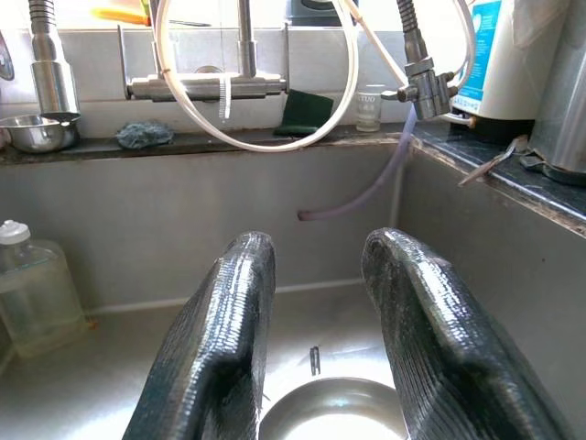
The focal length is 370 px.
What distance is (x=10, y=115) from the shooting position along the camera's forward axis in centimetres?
43.6

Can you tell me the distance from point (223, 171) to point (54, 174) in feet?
0.647

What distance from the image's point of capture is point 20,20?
41.0 centimetres

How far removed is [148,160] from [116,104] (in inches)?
3.50

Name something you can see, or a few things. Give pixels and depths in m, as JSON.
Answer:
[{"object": "bowl", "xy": [330, 412], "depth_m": 0.361}]

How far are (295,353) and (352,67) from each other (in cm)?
37.4

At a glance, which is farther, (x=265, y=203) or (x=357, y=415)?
(x=265, y=203)

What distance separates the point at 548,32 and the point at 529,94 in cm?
6.1

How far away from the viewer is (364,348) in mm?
454

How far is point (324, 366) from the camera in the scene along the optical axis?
43.4 centimetres

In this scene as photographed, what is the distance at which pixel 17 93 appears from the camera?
43.0cm

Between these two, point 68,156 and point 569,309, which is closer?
point 569,309

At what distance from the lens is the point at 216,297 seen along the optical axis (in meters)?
0.064

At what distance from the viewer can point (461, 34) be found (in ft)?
1.207

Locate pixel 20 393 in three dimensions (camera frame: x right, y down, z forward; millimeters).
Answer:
(-305, 192, 401)

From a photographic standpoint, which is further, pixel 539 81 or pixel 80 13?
pixel 80 13

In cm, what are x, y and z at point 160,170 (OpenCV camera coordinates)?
(-16.8, -6.0, 44.8)

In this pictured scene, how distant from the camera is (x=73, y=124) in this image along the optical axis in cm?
43.8
